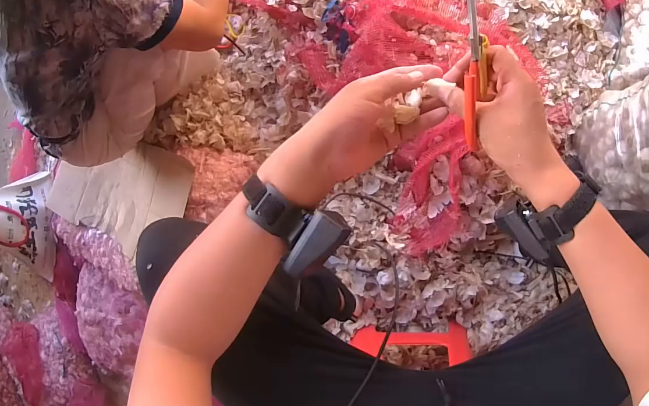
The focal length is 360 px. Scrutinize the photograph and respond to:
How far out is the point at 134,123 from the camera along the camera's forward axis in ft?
2.244

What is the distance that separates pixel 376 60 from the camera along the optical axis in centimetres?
68.8

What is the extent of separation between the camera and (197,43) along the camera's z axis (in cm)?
58.3

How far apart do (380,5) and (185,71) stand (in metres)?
0.451

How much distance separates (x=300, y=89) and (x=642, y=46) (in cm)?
86.1

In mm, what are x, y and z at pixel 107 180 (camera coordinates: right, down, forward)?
(-595, -48, 844)

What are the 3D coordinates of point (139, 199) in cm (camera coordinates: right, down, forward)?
(-47.0, -0.2, 81.7)

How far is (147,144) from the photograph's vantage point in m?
0.817

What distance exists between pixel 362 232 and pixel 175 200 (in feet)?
1.398

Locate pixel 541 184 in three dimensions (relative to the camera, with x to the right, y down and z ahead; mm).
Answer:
(180, -14, 261)

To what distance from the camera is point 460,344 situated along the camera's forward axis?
72.6 centimetres

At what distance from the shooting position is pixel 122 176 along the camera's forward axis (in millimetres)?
846

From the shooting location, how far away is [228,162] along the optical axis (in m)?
0.788

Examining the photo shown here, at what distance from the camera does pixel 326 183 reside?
1.096 ft

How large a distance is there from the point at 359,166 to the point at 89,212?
32.47 inches

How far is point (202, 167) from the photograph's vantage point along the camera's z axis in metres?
0.769
